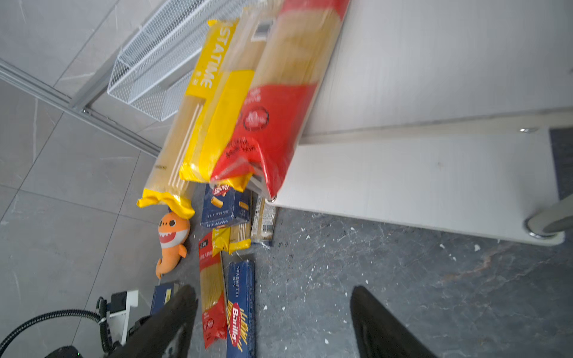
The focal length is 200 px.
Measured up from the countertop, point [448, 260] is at 0 centimeters.
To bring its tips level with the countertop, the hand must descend 40 centimeters.
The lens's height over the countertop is 50 centimeters.
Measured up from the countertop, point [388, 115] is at 35 centimeters.
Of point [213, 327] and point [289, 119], point [213, 327] is lower.
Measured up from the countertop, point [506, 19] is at 35 centimeters.
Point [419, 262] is 0 centimeters above the countertop.
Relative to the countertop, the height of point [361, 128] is 35 centimeters.
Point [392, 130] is 35 centimeters above the countertop.
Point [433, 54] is 35 centimeters above the countertop.
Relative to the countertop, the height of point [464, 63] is 35 centimeters.
